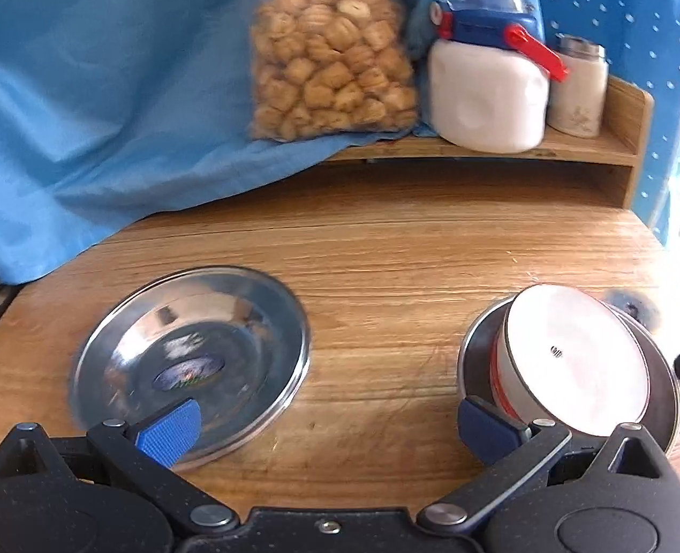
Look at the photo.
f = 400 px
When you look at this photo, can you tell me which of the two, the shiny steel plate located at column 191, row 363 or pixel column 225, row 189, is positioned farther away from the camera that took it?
pixel column 225, row 189

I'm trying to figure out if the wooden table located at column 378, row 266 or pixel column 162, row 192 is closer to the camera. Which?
wooden table located at column 378, row 266

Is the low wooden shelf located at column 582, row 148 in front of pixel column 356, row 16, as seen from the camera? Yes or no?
No.

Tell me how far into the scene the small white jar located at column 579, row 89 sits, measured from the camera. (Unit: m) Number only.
0.34

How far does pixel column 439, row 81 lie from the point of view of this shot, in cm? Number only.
33

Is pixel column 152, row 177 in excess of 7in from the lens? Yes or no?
Yes.

